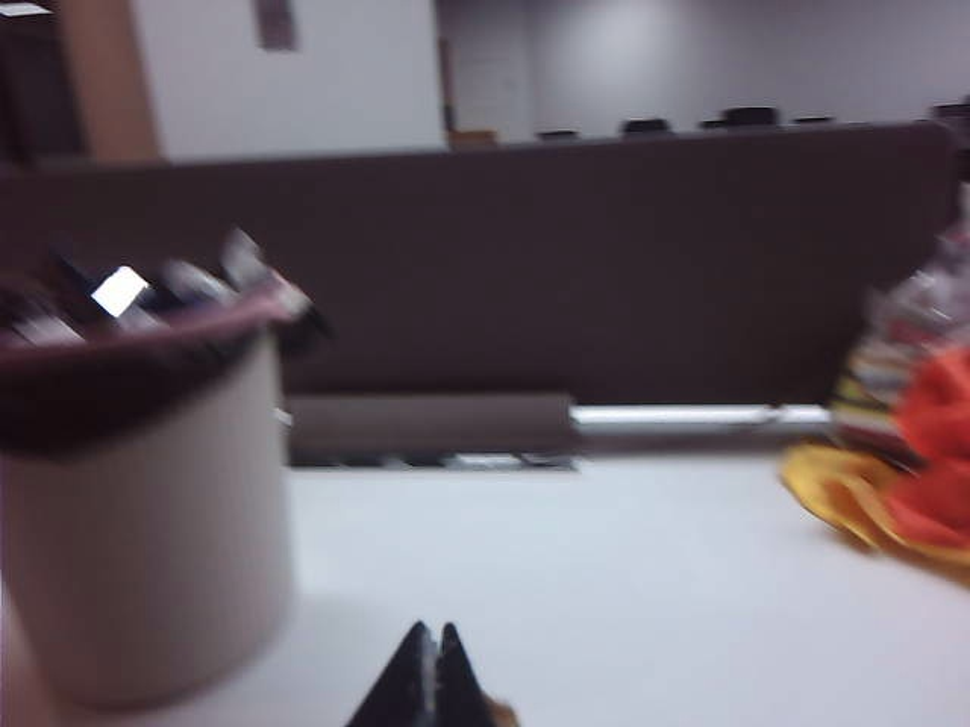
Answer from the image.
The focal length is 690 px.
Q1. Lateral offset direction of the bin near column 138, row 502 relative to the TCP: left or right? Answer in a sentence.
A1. Pretty sure it's left.

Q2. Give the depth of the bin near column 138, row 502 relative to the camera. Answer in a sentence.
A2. That's 421 millimetres.

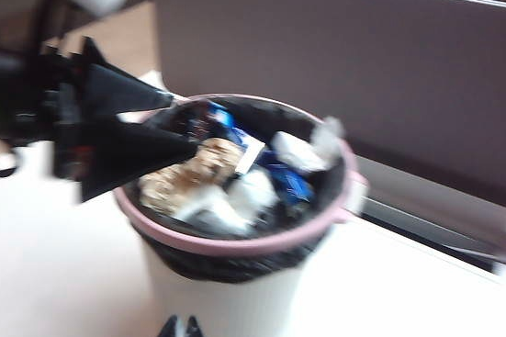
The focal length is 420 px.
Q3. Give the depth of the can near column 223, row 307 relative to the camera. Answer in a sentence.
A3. That's 425 millimetres.

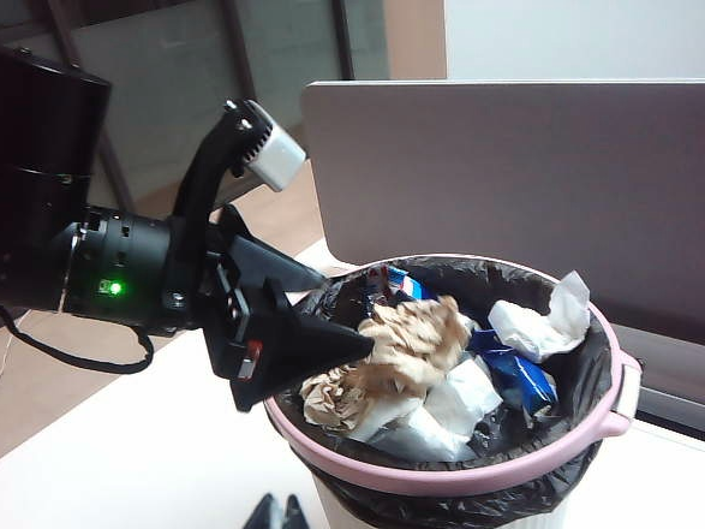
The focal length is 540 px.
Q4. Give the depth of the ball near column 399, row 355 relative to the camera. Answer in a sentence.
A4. That's 338 millimetres.

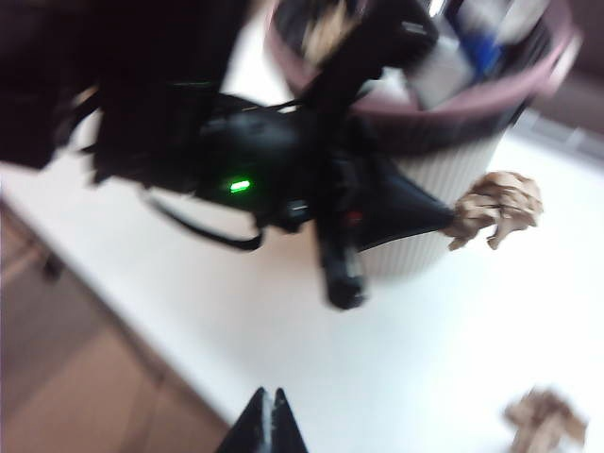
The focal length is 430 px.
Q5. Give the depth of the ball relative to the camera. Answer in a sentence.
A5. That's 269 millimetres.

